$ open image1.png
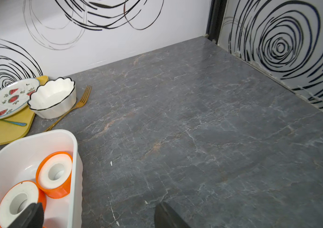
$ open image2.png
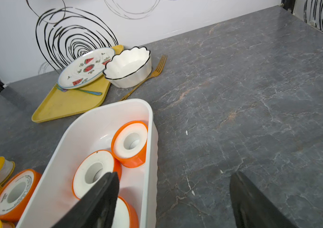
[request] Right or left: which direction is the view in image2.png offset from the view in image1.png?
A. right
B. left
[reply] B. left
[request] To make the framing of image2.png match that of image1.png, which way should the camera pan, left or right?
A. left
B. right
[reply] B. right
